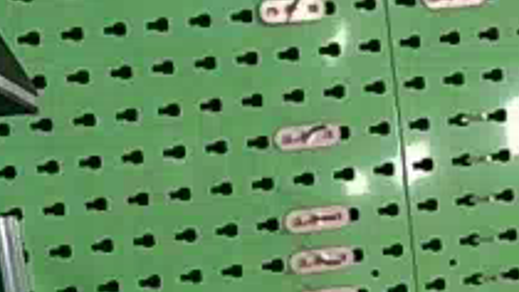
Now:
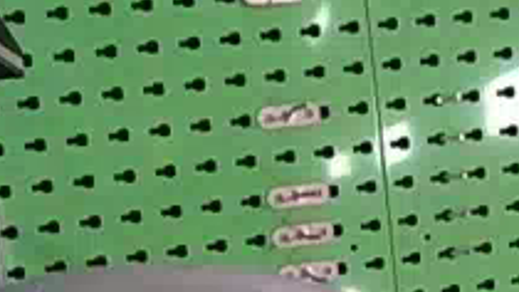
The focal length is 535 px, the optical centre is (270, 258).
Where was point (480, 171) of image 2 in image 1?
[508, 194]
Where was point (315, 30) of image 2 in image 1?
[334, 50]
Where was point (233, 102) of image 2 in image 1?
[250, 123]
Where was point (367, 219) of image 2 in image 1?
[388, 243]
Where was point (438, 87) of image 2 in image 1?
[463, 107]
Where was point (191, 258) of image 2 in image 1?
[205, 284]
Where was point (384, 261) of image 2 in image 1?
[407, 287]
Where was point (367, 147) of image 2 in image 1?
[388, 168]
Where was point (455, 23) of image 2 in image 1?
[481, 40]
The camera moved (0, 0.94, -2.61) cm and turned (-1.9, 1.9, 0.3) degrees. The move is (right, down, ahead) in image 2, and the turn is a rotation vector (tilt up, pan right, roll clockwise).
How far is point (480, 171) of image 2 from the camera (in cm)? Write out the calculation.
Match in image 1: (508, 194)
Lens distortion: small
With the camera's turn undone = (508, 194) rotated by (1.9, -1.9, -0.3) degrees = (488, 176)
Disparity in x = 488 - 480 = 8 px, too small to triangulate
Depth ≈ 70.7 cm
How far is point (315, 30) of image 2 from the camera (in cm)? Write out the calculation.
Match in image 1: (334, 50)
Lens distortion: small
With the camera's turn undone = (334, 50) rotated by (1.9, -1.9, -0.3) degrees = (316, 30)
Disparity in x = 316 - 315 = 1 px, too small to triangulate
Depth ≈ 67.4 cm
